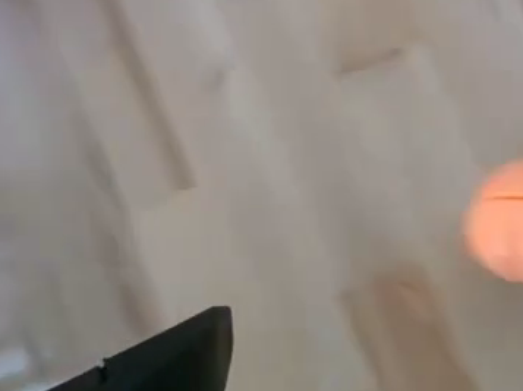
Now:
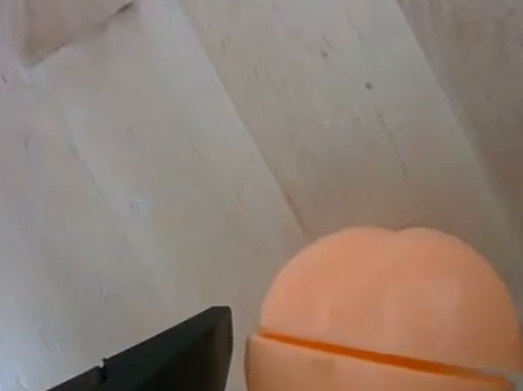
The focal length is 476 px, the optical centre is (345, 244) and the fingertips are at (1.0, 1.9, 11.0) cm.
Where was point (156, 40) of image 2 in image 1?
[411, 69]
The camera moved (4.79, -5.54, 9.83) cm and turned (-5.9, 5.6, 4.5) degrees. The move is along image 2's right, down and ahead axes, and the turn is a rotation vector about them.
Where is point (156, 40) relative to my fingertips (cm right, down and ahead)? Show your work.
In image 1: (411, 69)
Lens distortion: small
With the camera's turn undone = (411, 69) rotated by (5.9, -5.6, -4.5) degrees = (350, 9)
Parallax in x = 350 - 156 = 194 px
Pixels from centre = 350 - 345 = 5 px
Depth = (focal length × move right - pixels from centre × move ahead) / parallax = (476 × 4.79 - 5 × 9.83) / 194 = (2280.04 - 49.15) / 194 = 2230.89 / 194 = 11.5 cm
Right of the camera = (x - centre x) × depth / focal length = (156 - 345) × 11.5 / 476 = -4.6 cm
Down from the camera = (y - centre y) × depth / focal length = (40 - 244) × 11.5 / 476 = -4.9 cm
Offset = (right, down, depth) - fingertips = (-4.6, -4.9, 11.5) - (1.0, 1.9, 11.0) = (-5.6, -6.8, 0.5) cm
Would the fingertips close on that exact spot? no
